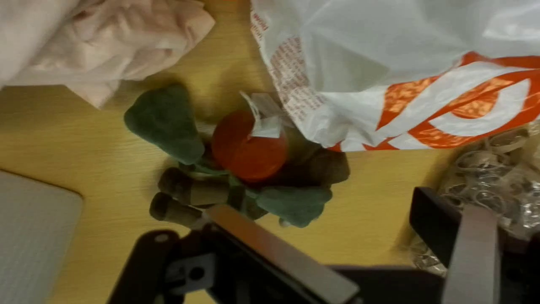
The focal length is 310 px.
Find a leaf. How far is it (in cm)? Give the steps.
Location: (166, 122)
Edge pixels: (151, 90), (170, 155)
Size in the image = √((170 - 151)² + (155 - 90)²) = 68 px
Actual size ≈ 6.2 cm
Depth = focal length × actual size / size in the image = 310 × 6.2 / 68 = 28.3 cm
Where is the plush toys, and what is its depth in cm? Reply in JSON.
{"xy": [249, 160], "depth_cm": 28.5}
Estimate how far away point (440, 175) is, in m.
0.428
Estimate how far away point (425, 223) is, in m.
0.148
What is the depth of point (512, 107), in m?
0.246
